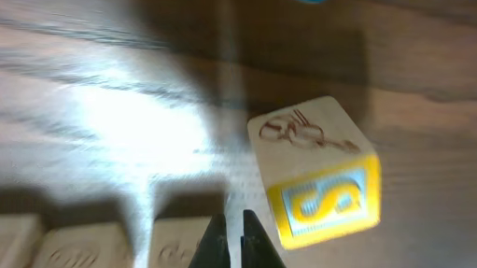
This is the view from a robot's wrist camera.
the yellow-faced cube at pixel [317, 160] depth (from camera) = 8.0 cm
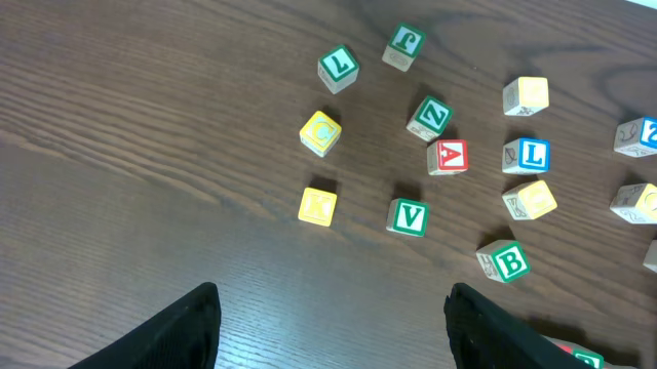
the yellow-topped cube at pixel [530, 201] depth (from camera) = 31.6 cm
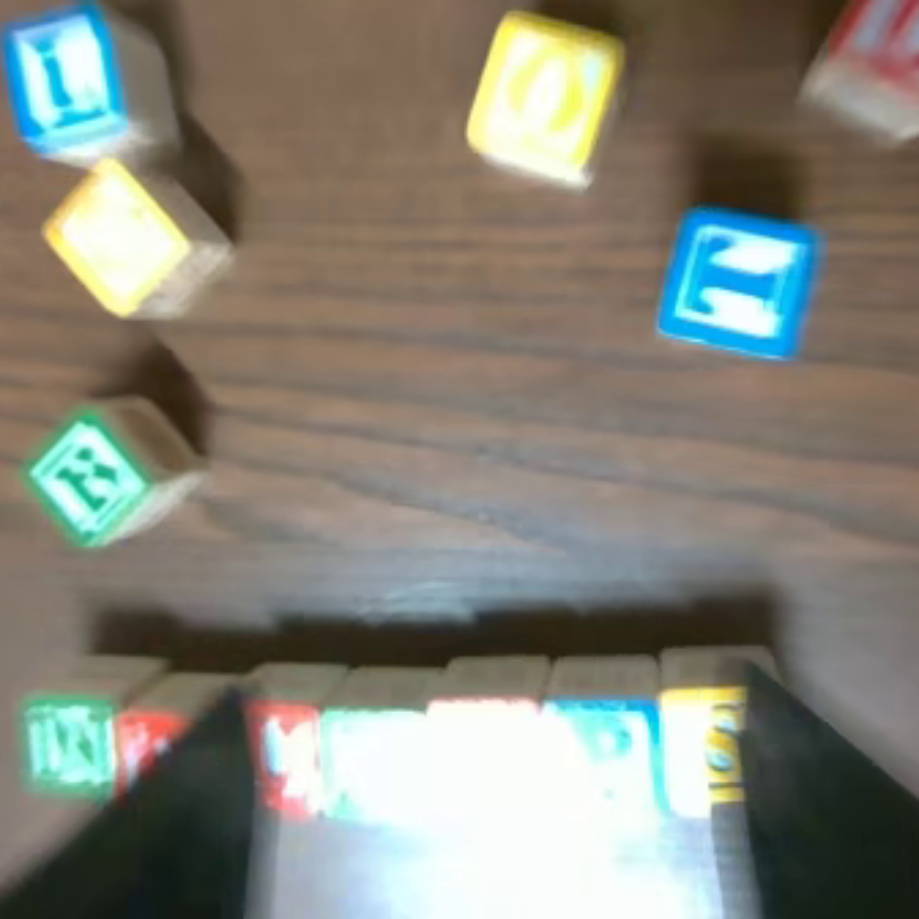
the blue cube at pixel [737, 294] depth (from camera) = 20.5 cm
